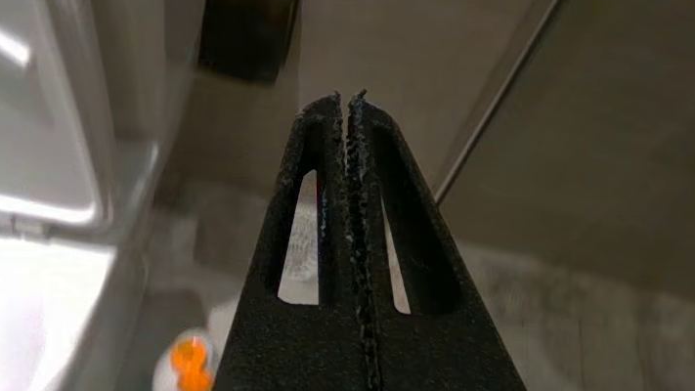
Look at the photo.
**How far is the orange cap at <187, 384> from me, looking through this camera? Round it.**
21 in.

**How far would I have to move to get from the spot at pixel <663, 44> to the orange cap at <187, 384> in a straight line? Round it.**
21 in.

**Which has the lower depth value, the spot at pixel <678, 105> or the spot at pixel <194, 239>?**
The spot at pixel <678, 105>.

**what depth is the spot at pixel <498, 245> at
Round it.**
38 in.

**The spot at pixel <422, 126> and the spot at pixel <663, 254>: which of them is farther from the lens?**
The spot at pixel <663, 254>.

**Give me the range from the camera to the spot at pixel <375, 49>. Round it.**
27 in.

